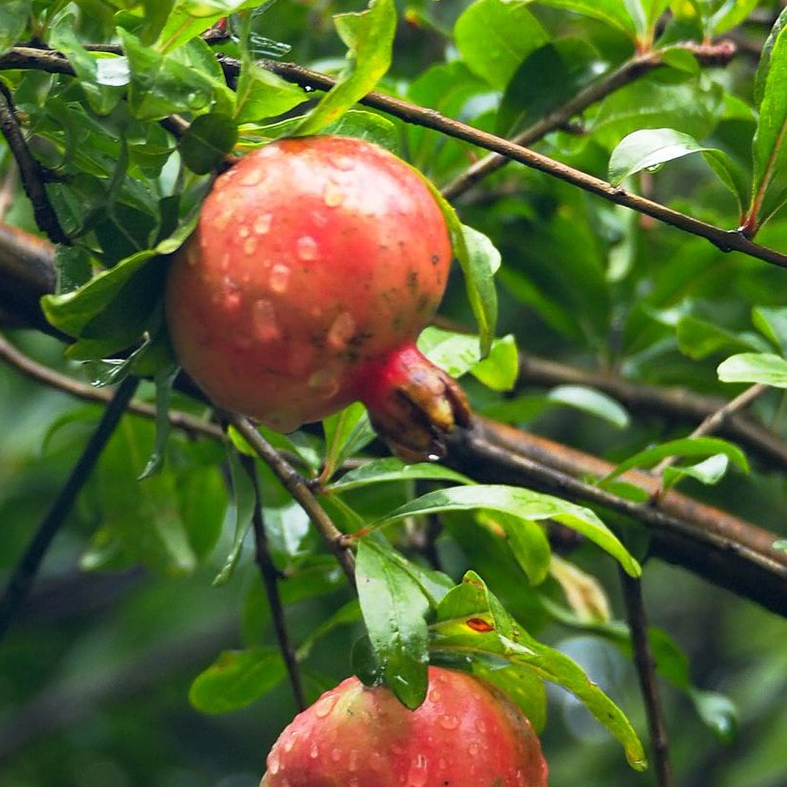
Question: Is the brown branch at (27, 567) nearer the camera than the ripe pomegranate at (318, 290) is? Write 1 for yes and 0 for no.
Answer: 0

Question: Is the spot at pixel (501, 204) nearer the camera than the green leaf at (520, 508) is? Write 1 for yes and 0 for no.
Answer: 0

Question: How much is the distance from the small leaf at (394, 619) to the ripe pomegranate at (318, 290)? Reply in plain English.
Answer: It comes to 8.5 cm.

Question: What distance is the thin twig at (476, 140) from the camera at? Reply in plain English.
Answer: 64.0 cm.

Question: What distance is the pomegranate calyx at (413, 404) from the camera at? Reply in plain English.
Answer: It's about 60.6 cm away.

